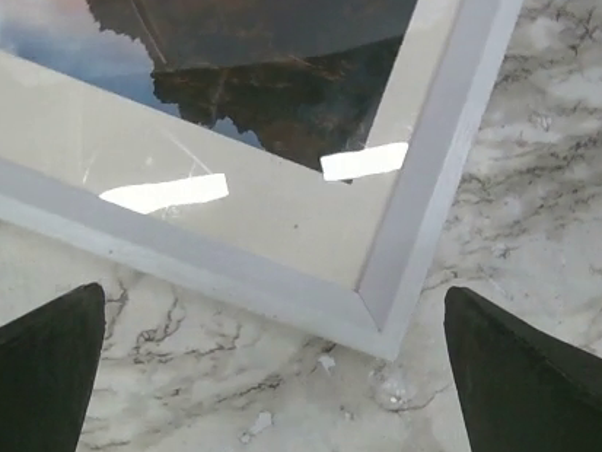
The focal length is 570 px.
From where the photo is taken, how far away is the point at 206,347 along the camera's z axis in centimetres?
26.8

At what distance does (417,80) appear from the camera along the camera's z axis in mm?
275

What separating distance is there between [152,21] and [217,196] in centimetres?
8.8

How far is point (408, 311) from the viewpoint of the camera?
25.2 cm

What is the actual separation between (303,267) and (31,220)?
12.0cm

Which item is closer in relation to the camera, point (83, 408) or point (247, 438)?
point (83, 408)

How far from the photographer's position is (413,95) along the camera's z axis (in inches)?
10.80

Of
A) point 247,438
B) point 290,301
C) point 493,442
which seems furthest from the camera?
point 247,438

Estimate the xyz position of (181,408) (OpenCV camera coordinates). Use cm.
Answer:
(-5.6, 8.5, 26.6)

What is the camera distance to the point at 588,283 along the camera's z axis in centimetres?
28.6

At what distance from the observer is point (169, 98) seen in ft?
0.868

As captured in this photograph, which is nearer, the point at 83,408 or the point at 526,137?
the point at 83,408

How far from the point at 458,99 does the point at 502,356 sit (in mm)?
180

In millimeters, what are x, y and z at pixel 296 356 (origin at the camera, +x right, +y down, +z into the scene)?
(-2, 62, 271)

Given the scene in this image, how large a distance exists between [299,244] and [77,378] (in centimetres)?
14.6

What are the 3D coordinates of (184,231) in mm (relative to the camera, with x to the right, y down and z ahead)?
(-53, 2, 261)

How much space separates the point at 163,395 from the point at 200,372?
0.020 meters

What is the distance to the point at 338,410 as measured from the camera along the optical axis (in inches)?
10.70

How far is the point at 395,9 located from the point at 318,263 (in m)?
0.128

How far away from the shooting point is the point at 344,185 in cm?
27.0

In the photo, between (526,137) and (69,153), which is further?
(526,137)

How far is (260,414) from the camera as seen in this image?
269 mm

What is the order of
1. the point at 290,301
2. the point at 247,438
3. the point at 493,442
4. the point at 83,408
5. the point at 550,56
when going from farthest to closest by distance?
the point at 550,56, the point at 247,438, the point at 290,301, the point at 83,408, the point at 493,442
